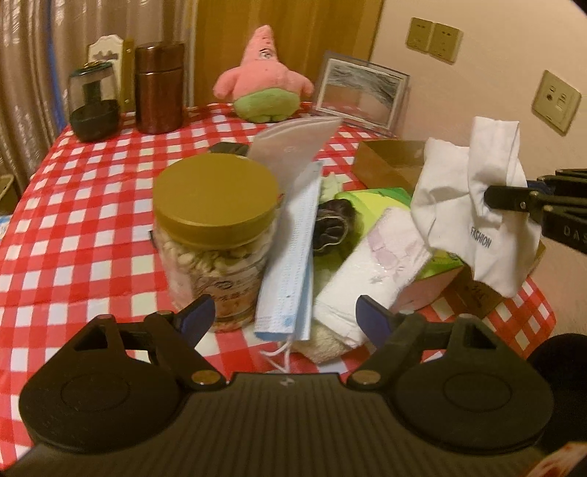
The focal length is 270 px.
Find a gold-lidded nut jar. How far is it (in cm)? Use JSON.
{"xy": [215, 204], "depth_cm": 17.6}
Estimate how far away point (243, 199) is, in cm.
18.4
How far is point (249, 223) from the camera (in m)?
0.17
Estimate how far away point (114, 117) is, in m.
0.47
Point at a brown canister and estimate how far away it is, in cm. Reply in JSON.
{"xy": [157, 62], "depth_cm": 41.5}
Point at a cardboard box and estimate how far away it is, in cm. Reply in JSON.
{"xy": [384, 163], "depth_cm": 39.5}
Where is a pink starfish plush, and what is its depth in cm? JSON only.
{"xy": [263, 90], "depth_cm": 52.5}
